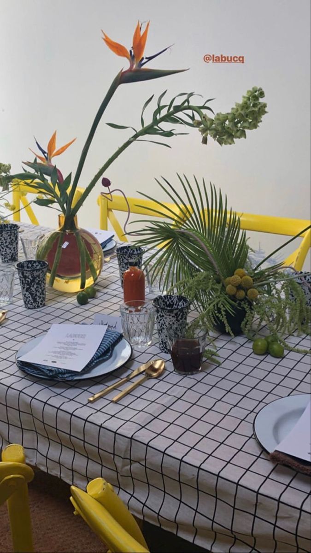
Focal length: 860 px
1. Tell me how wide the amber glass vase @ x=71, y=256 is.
17.8 cm
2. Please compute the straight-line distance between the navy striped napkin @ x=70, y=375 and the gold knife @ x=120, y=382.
10.6 cm
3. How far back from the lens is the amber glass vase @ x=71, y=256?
235.0 cm
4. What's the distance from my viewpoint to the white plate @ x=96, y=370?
186.7 cm
